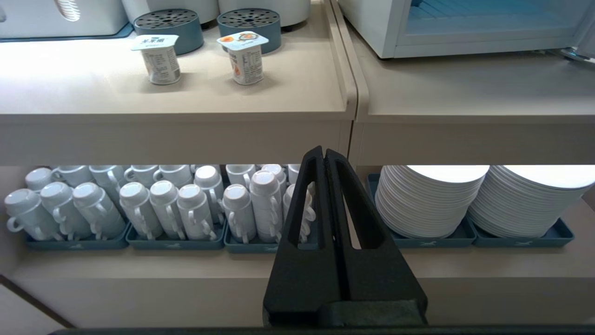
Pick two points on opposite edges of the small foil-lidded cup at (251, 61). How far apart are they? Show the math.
Real size ~ 7.9 cm
Endpoints: (239, 32), (260, 80)
Apparent size = sqrt((260 - 239)**2 + (80 - 32)**2) = 52 px
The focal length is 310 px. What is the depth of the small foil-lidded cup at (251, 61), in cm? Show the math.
Distance = focal length * real size / apparent size = 310 * 7.9 / 52 = 47.1 cm
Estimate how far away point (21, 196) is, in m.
0.76
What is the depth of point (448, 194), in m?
0.70
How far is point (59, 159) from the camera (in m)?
0.49
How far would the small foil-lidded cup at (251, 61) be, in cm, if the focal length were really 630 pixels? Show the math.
Distance = focal length * real size / apparent size = 630 * 7.9 / 52 = 95.7 cm
